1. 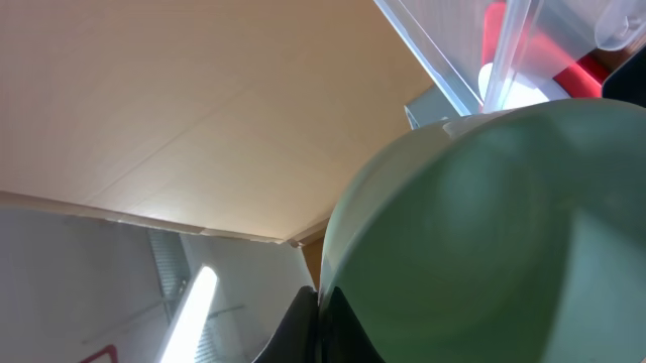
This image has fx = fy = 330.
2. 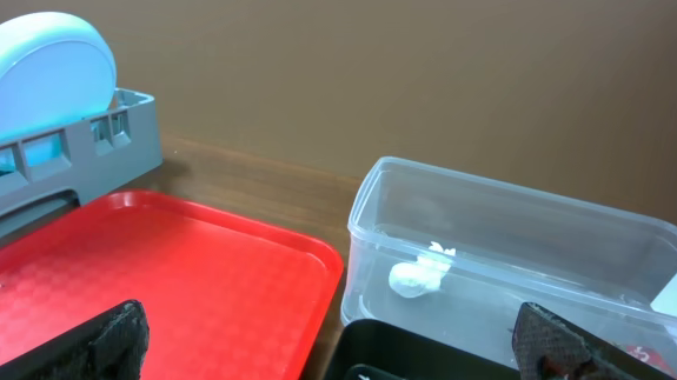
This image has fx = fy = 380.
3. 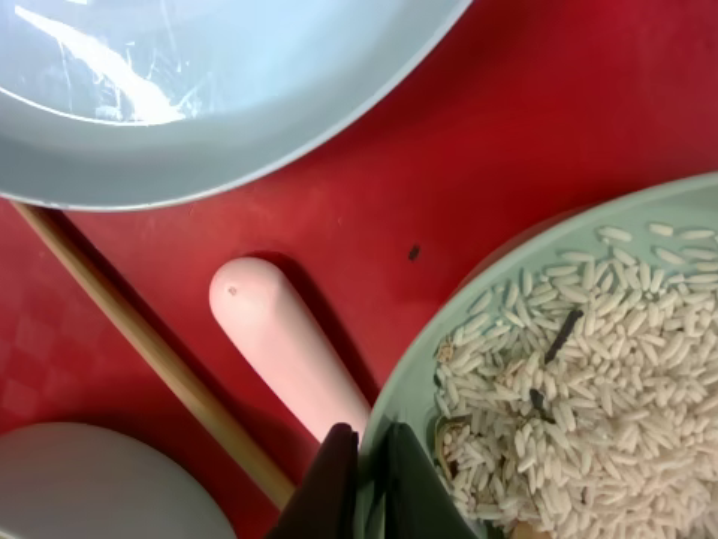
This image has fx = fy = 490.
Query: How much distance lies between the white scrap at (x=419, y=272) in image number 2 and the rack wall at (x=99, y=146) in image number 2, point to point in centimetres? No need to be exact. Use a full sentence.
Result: Between the white scrap at (x=419, y=272) in image number 2 and the rack wall at (x=99, y=146) in image number 2, the distance is 41 cm.
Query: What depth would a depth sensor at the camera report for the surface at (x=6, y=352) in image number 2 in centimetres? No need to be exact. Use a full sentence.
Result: The surface at (x=6, y=352) in image number 2 has a depth from the camera of 27 cm.
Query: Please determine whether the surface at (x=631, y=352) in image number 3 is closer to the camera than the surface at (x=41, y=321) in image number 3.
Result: Yes.
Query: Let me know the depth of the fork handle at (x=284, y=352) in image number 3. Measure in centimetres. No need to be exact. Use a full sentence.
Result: The camera is separated from the fork handle at (x=284, y=352) in image number 3 by 12 cm.
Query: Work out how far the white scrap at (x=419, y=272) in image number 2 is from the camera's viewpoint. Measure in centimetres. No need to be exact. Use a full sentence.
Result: In camera coordinates, the white scrap at (x=419, y=272) in image number 2 has a depth of 29 cm.
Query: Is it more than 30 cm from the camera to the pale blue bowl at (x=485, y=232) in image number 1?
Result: No.
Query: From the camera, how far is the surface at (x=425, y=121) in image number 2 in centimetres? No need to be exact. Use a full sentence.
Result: The camera sees the surface at (x=425, y=121) in image number 2 at a depth of 58 cm.
